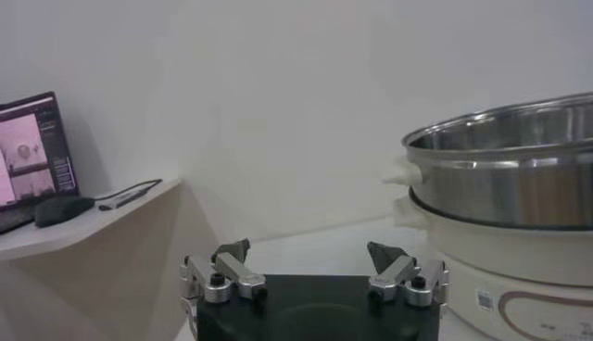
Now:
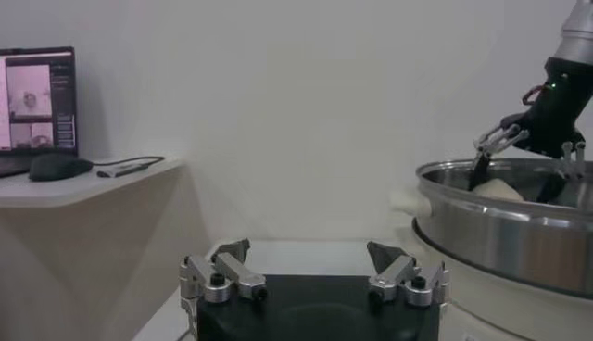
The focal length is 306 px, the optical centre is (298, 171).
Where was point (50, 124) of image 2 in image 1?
[47, 170]
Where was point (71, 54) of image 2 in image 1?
[53, 98]
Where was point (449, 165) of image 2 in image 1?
[436, 128]
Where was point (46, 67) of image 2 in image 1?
[32, 116]
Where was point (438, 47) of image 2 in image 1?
[408, 14]
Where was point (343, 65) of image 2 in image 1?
[317, 52]
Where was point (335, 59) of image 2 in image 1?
[308, 48]
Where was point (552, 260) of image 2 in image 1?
[548, 200]
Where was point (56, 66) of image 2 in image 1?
[42, 113]
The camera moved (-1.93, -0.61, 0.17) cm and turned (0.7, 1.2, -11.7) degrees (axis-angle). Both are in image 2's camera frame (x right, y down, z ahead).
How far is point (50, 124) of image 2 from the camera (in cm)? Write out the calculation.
Same point in image 1: (47, 170)
Lens distortion: small
Without the rotation = (47, 170) rotated by (-0.7, -1.2, 11.7) degrees = (42, 121)
Disparity in x = 42 - 50 = -8 px, too small to triangulate
Estimated depth: about 68.1 cm
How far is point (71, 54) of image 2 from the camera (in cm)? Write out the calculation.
Same point in image 1: (53, 98)
Lens distortion: small
Without the rotation = (53, 98) rotated by (-0.7, -1.2, 11.7) degrees = (63, 51)
Disparity in x = 63 - 71 = -8 px, too small to triangulate
Estimated depth: about 66.8 cm
